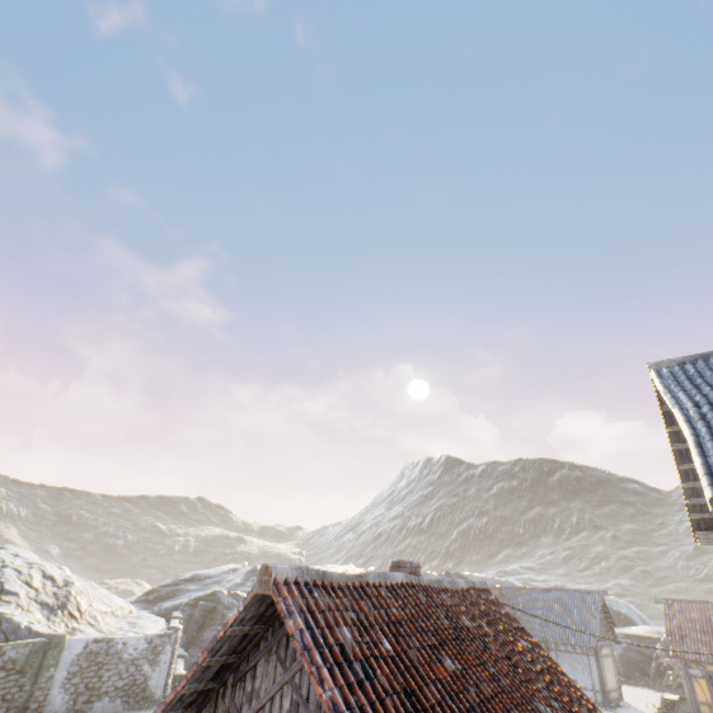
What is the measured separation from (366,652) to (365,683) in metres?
0.49

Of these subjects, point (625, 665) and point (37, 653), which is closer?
point (37, 653)

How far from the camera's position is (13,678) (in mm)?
16356

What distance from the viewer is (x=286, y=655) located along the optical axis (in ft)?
16.9

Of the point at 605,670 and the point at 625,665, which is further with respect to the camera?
the point at 625,665

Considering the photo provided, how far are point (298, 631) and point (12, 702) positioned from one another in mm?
20491

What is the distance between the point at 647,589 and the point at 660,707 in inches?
2209

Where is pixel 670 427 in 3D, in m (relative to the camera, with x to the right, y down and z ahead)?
(6.33, 1.44, 8.16)

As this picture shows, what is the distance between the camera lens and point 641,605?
196 ft

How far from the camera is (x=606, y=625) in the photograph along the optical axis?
27.8 meters

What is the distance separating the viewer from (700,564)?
236ft

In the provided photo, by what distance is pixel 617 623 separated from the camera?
42.7m

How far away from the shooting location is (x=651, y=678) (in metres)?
30.6

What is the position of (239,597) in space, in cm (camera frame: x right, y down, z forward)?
(-933, 1931, 3251)

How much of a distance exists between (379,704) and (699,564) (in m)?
97.0

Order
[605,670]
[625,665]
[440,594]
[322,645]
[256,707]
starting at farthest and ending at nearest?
[625,665]
[605,670]
[440,594]
[256,707]
[322,645]

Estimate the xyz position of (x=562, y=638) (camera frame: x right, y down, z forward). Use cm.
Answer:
(1342, 1839, 2640)

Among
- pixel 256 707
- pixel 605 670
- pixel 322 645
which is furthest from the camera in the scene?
pixel 605 670

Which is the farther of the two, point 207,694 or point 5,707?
point 5,707

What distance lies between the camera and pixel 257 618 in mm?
5285

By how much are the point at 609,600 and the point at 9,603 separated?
178ft

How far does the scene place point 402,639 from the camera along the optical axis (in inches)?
226

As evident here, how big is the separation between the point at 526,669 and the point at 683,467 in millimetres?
5061
